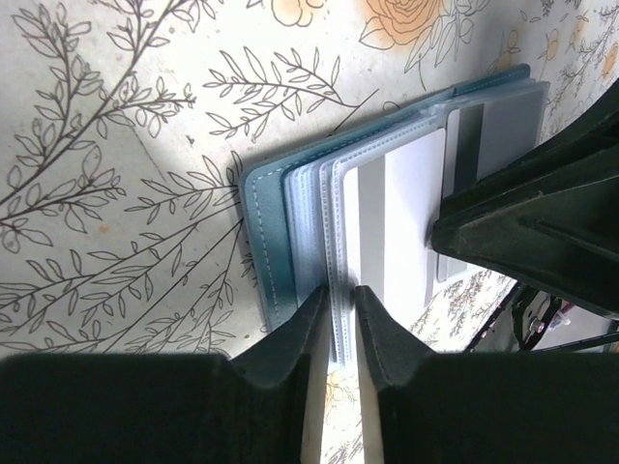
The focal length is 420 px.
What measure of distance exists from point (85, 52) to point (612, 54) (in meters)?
0.311

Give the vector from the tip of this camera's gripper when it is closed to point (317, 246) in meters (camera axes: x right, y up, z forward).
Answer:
(-0.009, 0.015, -0.013)

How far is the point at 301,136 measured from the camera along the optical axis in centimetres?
12.8

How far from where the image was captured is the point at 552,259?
0.527 ft

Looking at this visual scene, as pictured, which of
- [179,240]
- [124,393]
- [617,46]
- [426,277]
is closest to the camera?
[124,393]

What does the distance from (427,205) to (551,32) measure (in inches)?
4.81

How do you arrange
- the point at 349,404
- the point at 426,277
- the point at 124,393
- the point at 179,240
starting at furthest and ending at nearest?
the point at 349,404, the point at 426,277, the point at 179,240, the point at 124,393

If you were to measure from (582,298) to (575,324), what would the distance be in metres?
0.331

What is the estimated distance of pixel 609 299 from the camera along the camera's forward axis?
0.496 feet

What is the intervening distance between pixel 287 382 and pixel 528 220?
5.21 inches

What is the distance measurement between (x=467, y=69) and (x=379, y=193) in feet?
0.243

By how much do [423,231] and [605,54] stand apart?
20.2cm

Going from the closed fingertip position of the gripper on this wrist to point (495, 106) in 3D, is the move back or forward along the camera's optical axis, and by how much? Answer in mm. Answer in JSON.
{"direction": "forward", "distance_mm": 19}

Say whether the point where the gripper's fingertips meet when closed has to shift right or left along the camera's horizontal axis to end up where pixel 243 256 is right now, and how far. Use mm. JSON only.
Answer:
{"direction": "left", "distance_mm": 33}

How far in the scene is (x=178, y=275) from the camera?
120 mm

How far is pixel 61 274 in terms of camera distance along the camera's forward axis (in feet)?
0.333

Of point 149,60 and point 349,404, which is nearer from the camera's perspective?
point 149,60

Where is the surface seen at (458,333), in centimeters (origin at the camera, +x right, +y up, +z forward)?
(9.7, -6.6, 26.1)

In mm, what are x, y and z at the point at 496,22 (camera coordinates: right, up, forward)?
(78, 88, 167)

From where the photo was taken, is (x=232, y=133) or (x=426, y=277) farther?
(x=426, y=277)

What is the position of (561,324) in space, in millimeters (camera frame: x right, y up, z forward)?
(261, -96, 405)

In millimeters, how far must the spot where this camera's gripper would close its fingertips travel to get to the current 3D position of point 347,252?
17

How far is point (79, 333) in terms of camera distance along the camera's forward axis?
0.358ft

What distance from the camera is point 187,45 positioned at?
9.9cm

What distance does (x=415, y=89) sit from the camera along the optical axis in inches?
5.98

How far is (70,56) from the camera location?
0.087 metres

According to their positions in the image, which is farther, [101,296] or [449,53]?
[449,53]
